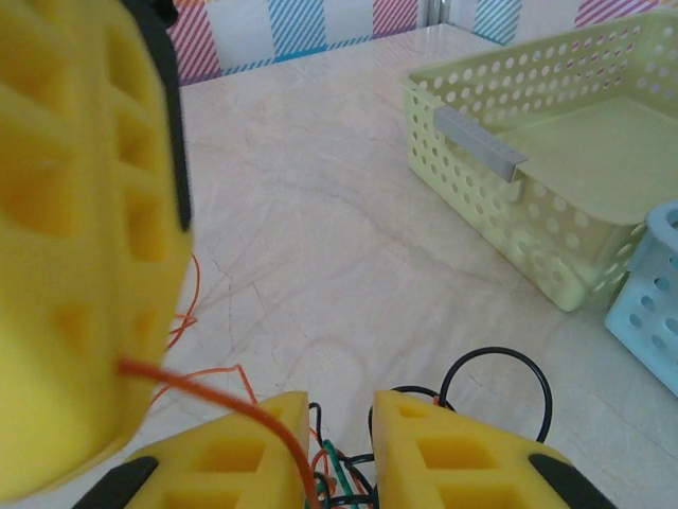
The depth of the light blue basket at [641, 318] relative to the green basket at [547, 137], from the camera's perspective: closer.
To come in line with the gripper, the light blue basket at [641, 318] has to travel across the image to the left.
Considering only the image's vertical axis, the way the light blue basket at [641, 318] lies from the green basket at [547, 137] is down.
